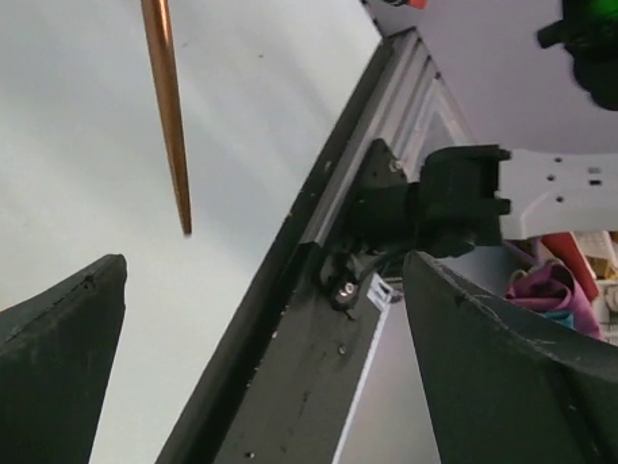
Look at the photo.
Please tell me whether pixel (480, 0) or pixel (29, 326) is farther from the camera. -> Pixel (480, 0)
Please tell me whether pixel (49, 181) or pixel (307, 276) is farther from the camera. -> Pixel (307, 276)
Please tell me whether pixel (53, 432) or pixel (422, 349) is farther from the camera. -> Pixel (422, 349)
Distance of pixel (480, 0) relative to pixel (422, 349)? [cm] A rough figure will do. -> 62 centimetres
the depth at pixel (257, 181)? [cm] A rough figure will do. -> 44 centimetres
